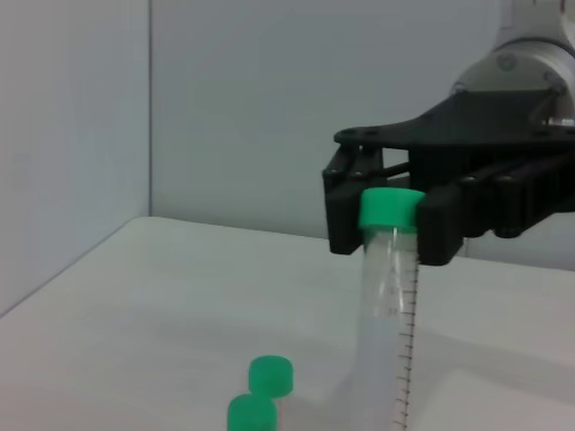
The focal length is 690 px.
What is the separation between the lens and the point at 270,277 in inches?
27.95

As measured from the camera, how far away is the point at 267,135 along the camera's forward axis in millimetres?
831

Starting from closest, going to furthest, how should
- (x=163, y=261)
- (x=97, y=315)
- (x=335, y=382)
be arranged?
(x=335, y=382), (x=97, y=315), (x=163, y=261)

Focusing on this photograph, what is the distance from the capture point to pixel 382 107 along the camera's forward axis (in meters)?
0.796

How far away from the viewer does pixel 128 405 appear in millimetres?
485

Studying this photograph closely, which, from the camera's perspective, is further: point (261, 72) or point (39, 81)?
point (261, 72)

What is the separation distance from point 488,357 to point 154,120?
0.483 meters

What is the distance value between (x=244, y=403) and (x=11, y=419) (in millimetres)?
242

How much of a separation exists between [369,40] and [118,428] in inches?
19.81

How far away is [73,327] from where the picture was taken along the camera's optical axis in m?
0.582

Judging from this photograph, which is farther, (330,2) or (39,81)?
(330,2)

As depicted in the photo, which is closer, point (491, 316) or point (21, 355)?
point (21, 355)

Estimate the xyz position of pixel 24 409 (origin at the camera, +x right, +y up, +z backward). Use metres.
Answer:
(-0.179, -0.133, -0.470)

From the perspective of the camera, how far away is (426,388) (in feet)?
1.766

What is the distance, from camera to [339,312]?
2.129 feet

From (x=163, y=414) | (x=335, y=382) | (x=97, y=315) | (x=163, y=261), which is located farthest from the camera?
(x=163, y=261)

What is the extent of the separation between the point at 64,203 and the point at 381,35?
0.384m

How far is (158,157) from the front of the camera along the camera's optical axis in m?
0.867

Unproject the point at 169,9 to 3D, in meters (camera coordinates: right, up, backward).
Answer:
(-0.138, 0.241, -0.807)

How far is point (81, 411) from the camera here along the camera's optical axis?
18.66 inches

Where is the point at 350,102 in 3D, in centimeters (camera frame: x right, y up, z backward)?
(7.2, 13.0, -80.1)

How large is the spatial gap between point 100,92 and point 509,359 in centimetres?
46.5

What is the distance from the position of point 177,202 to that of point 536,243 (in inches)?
16.97
